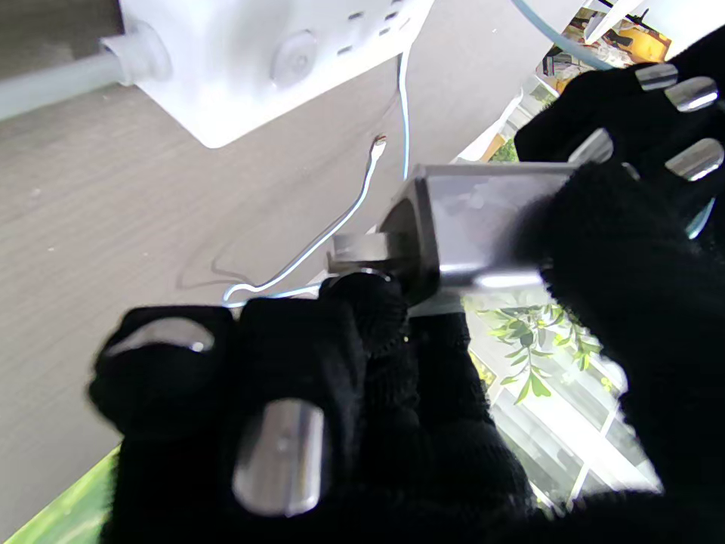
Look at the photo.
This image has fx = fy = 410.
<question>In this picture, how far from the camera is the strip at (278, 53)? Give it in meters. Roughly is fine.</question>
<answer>About 0.11 meters.</answer>
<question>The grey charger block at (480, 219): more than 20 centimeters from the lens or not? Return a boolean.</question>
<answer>false</answer>
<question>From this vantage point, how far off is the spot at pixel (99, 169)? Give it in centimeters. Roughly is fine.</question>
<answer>It's 14 centimeters away.</answer>
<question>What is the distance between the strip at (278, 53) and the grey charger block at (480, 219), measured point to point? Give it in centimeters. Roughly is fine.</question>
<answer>Best guess: 7 centimeters.</answer>
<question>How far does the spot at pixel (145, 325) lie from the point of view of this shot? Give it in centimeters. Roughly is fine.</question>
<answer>6 centimeters or so.</answer>
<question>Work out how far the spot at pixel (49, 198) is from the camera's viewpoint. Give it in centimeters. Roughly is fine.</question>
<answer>The spot at pixel (49, 198) sits about 13 centimeters away.</answer>
